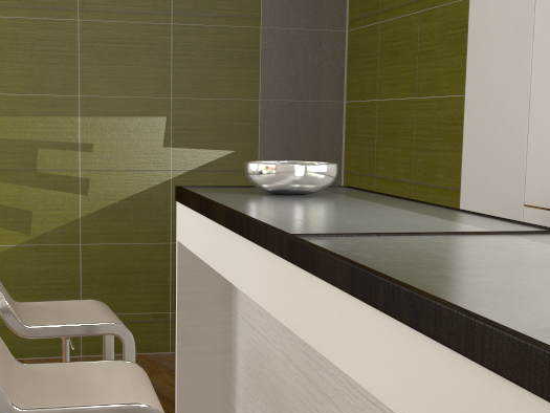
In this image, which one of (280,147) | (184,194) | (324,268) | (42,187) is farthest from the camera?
(280,147)

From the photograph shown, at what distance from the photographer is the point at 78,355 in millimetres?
5337

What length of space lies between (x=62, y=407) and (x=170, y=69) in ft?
11.6

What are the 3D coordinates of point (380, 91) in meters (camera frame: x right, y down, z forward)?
(0.57, -0.62, 5.08)

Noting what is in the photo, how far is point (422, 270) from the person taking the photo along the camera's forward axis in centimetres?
152

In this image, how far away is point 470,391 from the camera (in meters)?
1.14

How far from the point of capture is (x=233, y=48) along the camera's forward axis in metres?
5.41

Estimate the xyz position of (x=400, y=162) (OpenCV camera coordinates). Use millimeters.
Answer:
(645, -221, 4807)

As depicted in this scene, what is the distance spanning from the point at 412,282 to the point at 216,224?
132 cm

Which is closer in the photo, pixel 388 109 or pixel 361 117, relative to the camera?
pixel 388 109

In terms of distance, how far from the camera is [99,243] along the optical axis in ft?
17.4

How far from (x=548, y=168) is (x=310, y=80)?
7.57ft

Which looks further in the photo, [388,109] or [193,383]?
[388,109]

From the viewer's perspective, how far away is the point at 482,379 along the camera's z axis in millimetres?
1117

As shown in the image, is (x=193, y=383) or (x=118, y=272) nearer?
(x=193, y=383)

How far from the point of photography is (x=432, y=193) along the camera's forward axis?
444 cm

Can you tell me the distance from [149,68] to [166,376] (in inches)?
68.4

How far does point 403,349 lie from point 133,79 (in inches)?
164

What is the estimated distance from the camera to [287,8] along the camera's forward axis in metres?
5.48

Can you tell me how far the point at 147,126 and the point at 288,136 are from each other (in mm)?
843

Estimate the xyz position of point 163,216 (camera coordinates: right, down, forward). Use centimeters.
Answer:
(-65, 6, 540)

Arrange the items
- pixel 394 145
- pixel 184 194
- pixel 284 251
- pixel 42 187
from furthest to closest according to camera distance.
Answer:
pixel 42 187
pixel 394 145
pixel 184 194
pixel 284 251

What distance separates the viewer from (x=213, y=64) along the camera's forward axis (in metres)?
5.39
